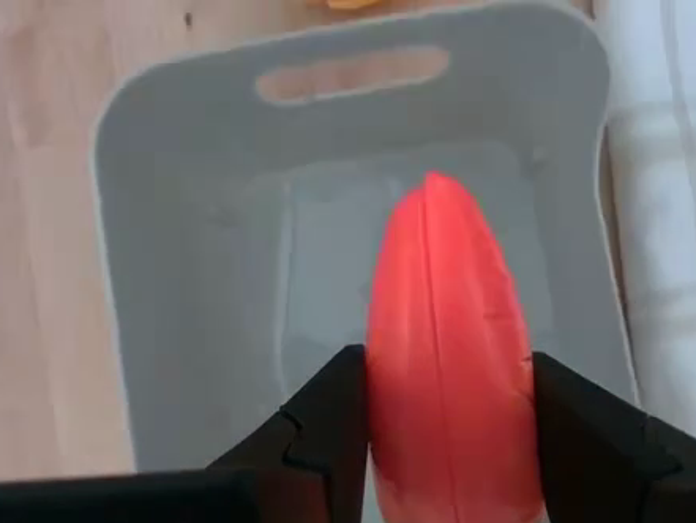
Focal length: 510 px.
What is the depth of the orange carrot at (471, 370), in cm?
9.0
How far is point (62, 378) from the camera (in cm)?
20.8
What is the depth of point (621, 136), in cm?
18.9
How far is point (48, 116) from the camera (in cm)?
21.4
